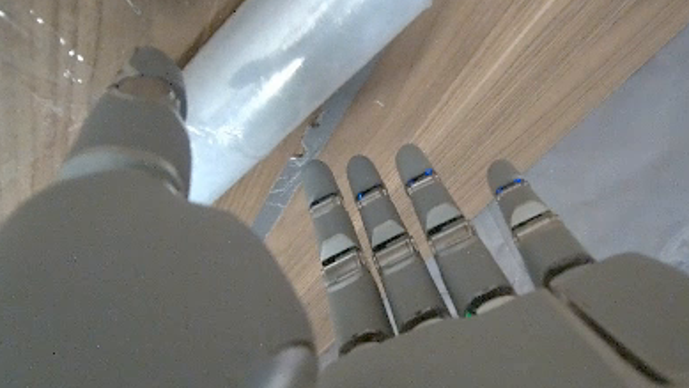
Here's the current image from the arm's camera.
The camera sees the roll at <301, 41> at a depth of 5.7 in.
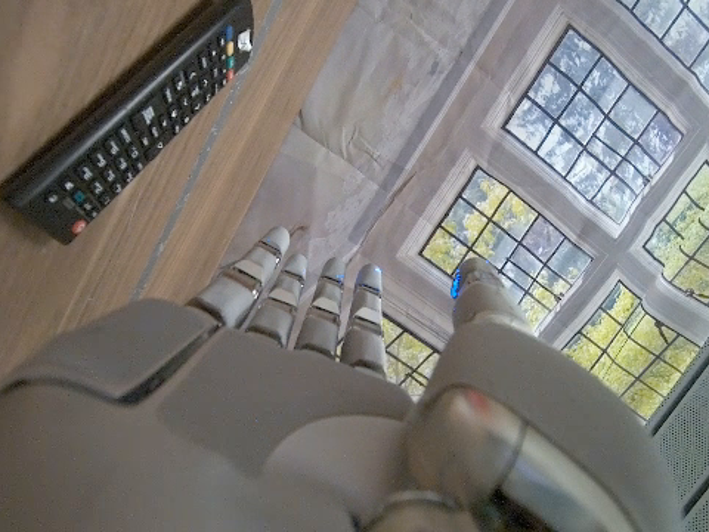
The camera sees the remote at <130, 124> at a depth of 6.3 in.
